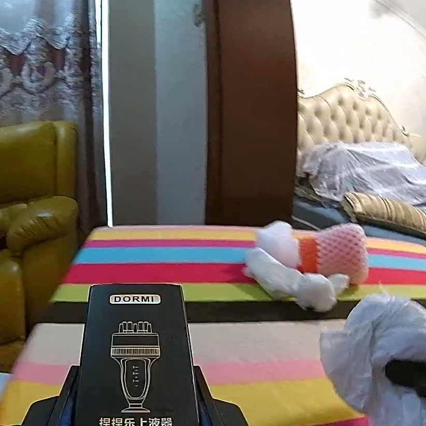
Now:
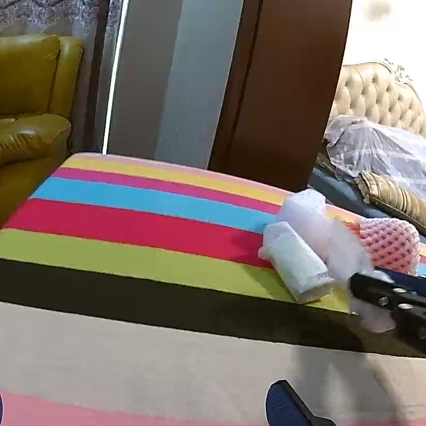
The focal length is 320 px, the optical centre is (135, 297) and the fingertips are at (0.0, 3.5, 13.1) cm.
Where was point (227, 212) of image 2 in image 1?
[219, 253]
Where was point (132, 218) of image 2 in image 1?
[151, 268]
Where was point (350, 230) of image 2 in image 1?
[309, 244]
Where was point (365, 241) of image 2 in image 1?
[318, 249]
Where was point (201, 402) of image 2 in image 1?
[215, 356]
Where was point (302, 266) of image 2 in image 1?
[271, 274]
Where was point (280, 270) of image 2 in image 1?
[259, 280]
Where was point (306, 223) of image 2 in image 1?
[274, 245]
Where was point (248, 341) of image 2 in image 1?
[241, 323]
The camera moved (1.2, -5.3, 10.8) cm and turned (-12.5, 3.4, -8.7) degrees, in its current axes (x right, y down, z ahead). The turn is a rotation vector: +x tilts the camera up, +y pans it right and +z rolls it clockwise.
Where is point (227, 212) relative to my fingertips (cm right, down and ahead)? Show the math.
Match in image 1: (219, 253)
Lens distortion: too large to triangulate
Depth by eye ≈ 34.0 cm
Right of the camera ≈ 10.3 cm
Down from the camera ≈ -9.5 cm
Offset = (right, down, depth) - fingertips = (10.3, -9.5, 34.0) - (0.0, 3.5, 13.1) = (10.3, -13.0, 20.9) cm
Between the fingers? no
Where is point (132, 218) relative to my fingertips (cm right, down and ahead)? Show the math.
Match in image 1: (151, 268)
Lens distortion: small
Without the rotation = (151, 268) rotated by (12.5, -3.4, 8.7) degrees = (142, 197)
Disparity in y = 197 - 218 = -21 px
Pixels from centre = 197 - 297 = -100 px
Depth = (focal length · move down - pixels from centre · move ahead) / disparity = (320 · (-5.3) - (-100) · 10.8) / (-21) = (-1696 - (-1080)) / (-21) = -616 / (-21) = 29.3 cm
Right of the camera = (x - centre x) · depth / focal length = (132 - 135) · 29.3 / 320 = -0.3 cm
Down from the camera = (y - centre y) · depth / focal length = (218 - 297) · 29.3 / 320 = -7.2 cm
Offset = (right, down, depth) - fingertips = (-0.3, -7.2, 29.3) - (0.0, 3.5, 13.1) = (-0.3, -10.7, 16.2) cm
Between the fingers? no
